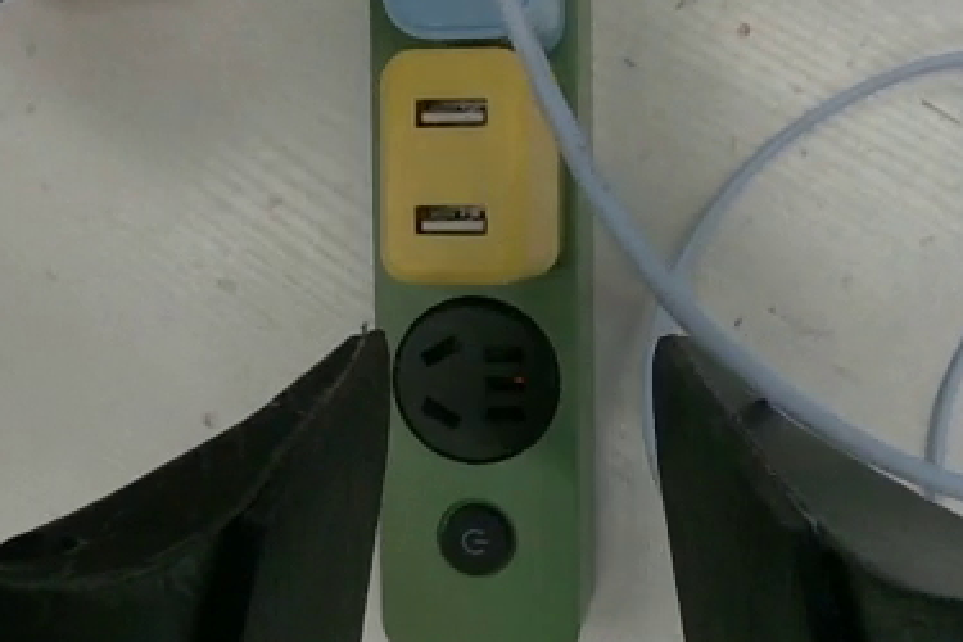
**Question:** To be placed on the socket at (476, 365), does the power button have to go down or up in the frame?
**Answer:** up

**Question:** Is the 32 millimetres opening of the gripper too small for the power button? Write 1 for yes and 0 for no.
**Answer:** 0

